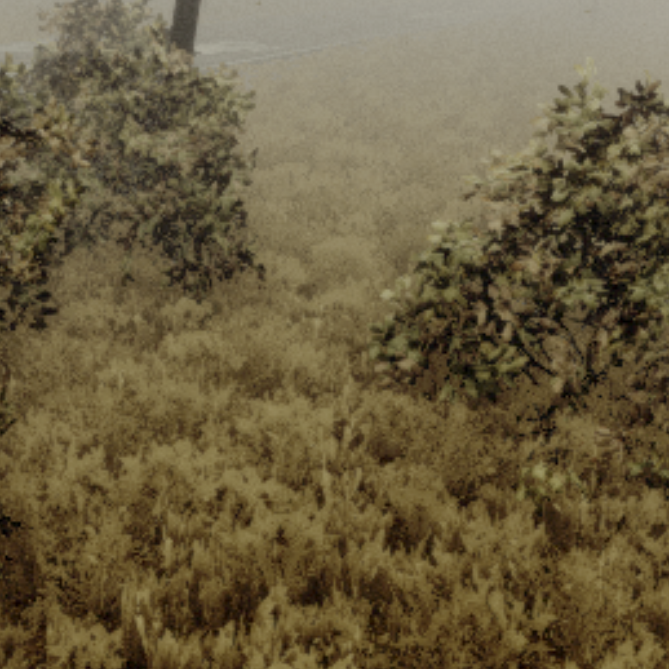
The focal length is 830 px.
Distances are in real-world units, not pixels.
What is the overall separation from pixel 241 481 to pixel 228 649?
3.74ft

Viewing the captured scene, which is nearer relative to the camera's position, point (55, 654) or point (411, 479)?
point (55, 654)

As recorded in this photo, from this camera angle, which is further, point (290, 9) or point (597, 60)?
point (290, 9)

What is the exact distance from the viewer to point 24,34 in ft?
88.9

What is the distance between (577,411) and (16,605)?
4.18 m

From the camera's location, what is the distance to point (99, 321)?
7.18 meters

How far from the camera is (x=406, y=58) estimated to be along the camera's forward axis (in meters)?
24.2

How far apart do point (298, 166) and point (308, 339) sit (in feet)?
18.4

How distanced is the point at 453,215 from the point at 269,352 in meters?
4.44

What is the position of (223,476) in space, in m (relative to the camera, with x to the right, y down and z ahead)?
(-0.72, 0.86, 5.34)

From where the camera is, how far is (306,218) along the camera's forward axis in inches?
414

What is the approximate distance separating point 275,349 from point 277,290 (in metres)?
2.04

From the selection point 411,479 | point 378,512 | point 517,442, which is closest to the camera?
point 378,512

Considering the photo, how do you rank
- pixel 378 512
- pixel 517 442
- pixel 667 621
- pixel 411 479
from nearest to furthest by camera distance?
pixel 667 621, pixel 378 512, pixel 411 479, pixel 517 442

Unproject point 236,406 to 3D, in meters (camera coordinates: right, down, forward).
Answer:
(-0.81, 0.54, 6.70)

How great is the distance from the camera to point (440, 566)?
5.18m

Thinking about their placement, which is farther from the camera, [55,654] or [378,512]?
[378,512]

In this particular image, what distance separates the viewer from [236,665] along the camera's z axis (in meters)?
4.39

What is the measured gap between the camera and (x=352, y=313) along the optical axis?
7997 millimetres

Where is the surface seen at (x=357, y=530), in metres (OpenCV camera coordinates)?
(0.13, 1.22, 5.53)

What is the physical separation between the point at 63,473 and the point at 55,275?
361 centimetres

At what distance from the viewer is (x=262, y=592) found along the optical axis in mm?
5061

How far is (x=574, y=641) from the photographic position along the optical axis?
491 centimetres
